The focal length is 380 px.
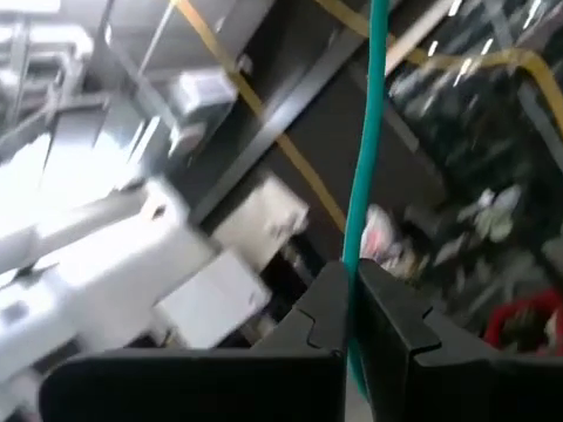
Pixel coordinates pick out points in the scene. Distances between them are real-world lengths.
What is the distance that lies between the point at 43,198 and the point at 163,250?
1.336 metres

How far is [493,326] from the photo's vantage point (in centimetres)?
235.6

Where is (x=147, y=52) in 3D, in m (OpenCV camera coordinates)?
(-1.080, -1.288, 3.176)

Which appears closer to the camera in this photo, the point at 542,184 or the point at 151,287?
the point at 542,184

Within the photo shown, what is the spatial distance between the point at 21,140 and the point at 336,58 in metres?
2.611

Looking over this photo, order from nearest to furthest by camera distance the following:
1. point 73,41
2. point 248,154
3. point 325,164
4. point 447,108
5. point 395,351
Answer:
1. point 395,351
2. point 73,41
3. point 447,108
4. point 325,164
5. point 248,154

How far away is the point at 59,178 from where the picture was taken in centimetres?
337.4

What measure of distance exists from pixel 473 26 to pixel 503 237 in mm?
1873

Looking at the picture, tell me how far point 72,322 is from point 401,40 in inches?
152.28

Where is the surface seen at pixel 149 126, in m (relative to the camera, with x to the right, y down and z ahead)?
(-1.239, -0.804, 3.711)

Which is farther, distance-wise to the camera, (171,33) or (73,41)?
(171,33)

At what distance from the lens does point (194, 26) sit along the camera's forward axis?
3.321 m

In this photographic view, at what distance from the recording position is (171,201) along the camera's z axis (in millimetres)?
4776

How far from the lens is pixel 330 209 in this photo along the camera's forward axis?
4004 millimetres

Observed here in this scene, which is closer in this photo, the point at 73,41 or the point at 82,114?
the point at 73,41

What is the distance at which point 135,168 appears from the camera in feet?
13.139

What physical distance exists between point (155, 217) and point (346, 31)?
9.472 ft

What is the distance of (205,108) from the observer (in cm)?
379.1

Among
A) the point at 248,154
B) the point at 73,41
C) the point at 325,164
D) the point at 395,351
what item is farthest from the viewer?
the point at 248,154

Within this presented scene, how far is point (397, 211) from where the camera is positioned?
3635mm

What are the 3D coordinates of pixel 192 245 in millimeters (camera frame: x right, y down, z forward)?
(-1037, 411, 4599)

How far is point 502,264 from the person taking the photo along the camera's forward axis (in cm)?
265.7

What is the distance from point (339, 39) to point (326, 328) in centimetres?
373.2
